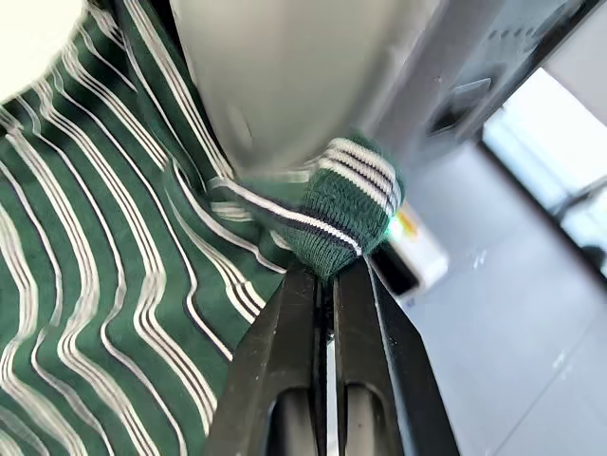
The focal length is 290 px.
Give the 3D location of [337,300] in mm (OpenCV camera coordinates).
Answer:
(5, 13, 67)

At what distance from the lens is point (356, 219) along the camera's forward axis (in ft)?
0.249

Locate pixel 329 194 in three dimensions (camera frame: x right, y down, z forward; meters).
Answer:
(0.004, -0.013, 0.077)

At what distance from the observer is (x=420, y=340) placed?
6.1cm

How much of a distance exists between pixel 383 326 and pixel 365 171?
42 millimetres

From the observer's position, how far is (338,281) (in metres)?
0.071

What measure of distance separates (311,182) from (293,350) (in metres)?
0.047

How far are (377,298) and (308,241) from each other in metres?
0.023

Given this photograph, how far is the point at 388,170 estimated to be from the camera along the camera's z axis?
3.19 inches

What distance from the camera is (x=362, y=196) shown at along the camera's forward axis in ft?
0.251

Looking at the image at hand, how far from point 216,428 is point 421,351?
42mm

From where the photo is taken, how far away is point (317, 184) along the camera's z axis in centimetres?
8.0

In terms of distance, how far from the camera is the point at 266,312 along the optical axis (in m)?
0.068

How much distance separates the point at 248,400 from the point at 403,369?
0.099ft

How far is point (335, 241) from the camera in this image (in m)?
0.074

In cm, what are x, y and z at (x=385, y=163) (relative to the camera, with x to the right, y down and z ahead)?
(2.1, -2.3, 8.3)

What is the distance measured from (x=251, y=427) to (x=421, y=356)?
0.115ft

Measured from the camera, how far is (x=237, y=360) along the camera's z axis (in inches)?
2.39
